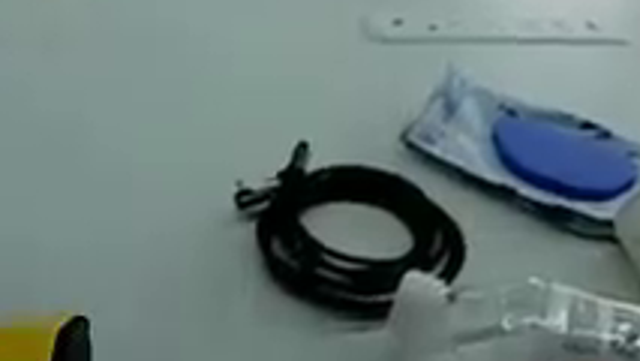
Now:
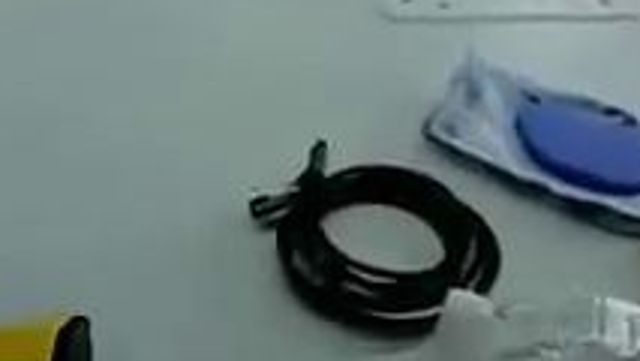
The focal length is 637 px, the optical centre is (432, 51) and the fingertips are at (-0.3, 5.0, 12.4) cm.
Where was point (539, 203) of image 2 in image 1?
[510, 206]
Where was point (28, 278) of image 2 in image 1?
[30, 267]
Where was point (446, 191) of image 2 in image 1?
[417, 190]
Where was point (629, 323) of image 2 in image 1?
[570, 306]
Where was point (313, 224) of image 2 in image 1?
[292, 216]
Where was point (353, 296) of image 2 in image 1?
[326, 280]
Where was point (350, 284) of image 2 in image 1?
[324, 270]
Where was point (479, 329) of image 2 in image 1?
[433, 311]
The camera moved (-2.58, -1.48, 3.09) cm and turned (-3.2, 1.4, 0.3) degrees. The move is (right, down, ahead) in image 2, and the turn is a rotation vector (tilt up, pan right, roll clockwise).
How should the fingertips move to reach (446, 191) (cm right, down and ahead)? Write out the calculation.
Same point in image 1: (417, 190)
Lens distortion: small
With the camera's turn undone = (417, 190) rotated by (3.2, -1.4, -0.3) degrees = (402, 153)
Parallax in x = 402 - 446 = -44 px
Pixels from centre = 402 - 432 = -30 px
Depth = (focal length * move right - pixels from centre * move ahead) / parallax = (637 * (-2.58) - (-30) * 3.09) / (-44) = (-1643.46 - (-92.7)) / (-44) = -1550.76 / (-44) = 35.2 cm
Right of the camera = (x - centre x) * depth / focal length = (446 - 432) * 35.2 / 637 = 0.8 cm
Down from the camera = (y - centre y) * depth / focal length = (191 - 51) * 35.2 / 637 = 7.7 cm
Offset = (right, down, depth) - fingertips = (0.8, 7.7, 35.2) - (-0.3, 5.0, 12.4) = (1.1, 2.7, 22.8) cm
Between the fingers? no
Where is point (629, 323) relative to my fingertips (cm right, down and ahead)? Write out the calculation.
Same point in image 1: (570, 306)
Lens distortion: too large to triangulate
Depth by eye ~ 23.9 cm
Right of the camera ~ 8.2 cm
Down from the camera ~ 11.3 cm
Offset = (right, down, depth) - fingertips = (8.2, 11.3, 23.9) - (-0.3, 5.0, 12.4) = (8.5, 6.3, 11.5) cm
Between the fingers? no
